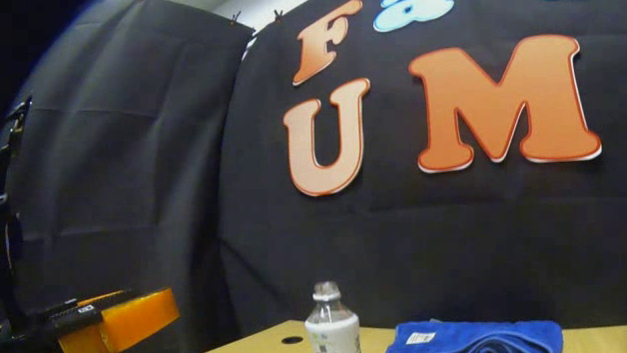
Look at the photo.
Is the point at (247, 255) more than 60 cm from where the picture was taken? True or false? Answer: True.
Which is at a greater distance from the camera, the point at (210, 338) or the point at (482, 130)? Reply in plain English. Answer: Given the point at (210, 338) and the point at (482, 130), the farther one from the lens is the point at (210, 338).
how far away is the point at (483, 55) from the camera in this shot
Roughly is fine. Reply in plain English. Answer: The point at (483, 55) has a depth from the camera of 54 cm.
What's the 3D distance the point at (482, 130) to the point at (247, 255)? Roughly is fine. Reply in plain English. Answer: The distance of the point at (482, 130) from the point at (247, 255) is about 76 cm.
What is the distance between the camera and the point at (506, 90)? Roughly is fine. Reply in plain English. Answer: The point at (506, 90) lies at roughly 49 cm from the camera.
